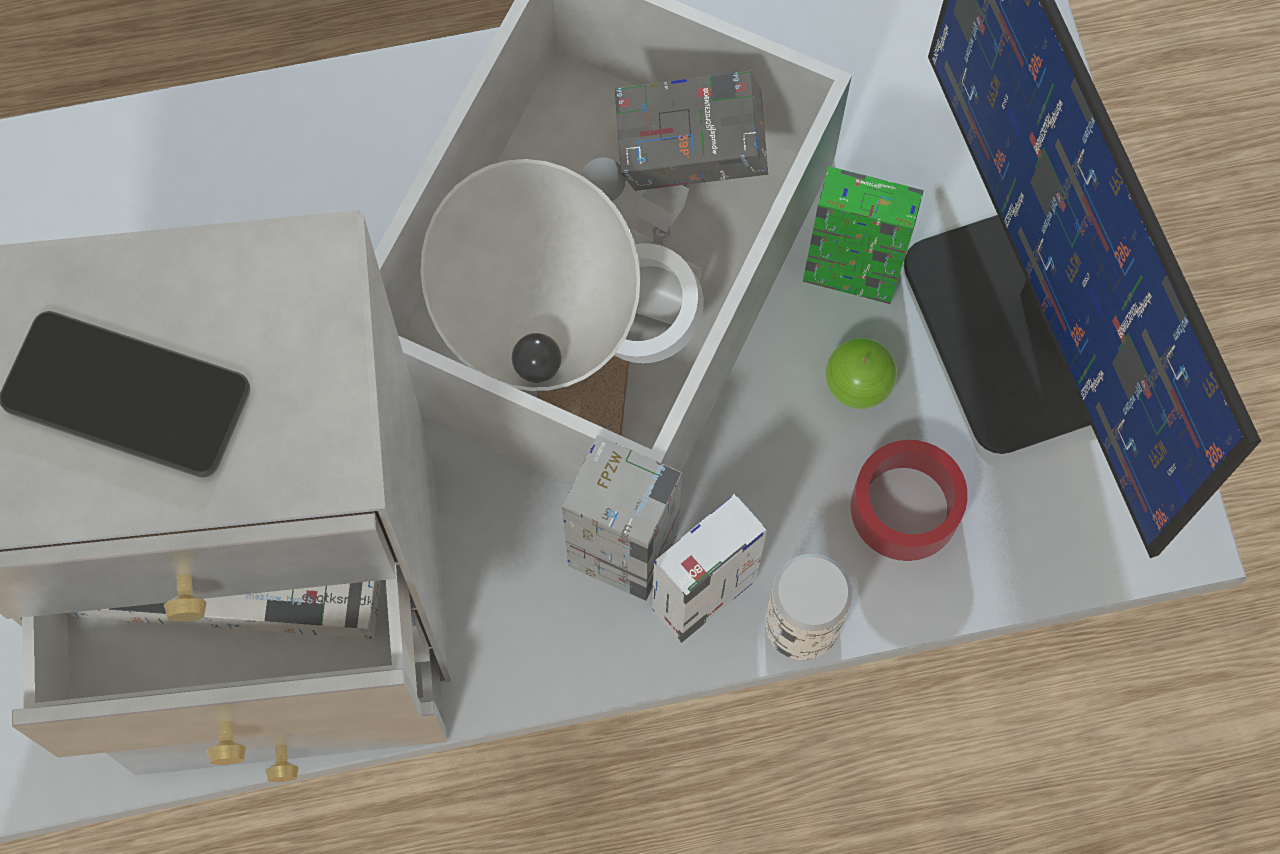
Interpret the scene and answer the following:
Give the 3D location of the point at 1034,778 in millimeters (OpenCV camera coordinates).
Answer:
(479, 427, 2592)

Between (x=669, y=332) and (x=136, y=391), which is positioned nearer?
(x=136, y=391)

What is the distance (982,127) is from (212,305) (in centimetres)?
78.5

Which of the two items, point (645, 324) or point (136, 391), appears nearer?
point (136, 391)

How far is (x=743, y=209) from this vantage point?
201.4 cm

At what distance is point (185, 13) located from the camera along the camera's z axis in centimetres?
292.0

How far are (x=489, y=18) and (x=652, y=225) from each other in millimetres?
1007

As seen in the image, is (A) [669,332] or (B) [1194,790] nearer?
(A) [669,332]

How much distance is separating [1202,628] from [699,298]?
1077mm

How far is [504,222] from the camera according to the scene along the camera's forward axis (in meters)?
1.857

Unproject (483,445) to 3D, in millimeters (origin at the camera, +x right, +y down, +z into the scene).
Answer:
(-142, 17, 1941)

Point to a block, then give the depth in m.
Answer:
(662, 205), 1.910 m

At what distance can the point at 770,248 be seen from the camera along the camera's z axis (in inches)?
72.79

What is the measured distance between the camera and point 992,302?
6.489 ft

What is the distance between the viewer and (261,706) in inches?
58.45

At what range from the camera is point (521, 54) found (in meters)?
1.949

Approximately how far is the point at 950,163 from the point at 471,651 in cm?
65.0

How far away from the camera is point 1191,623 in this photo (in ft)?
8.710
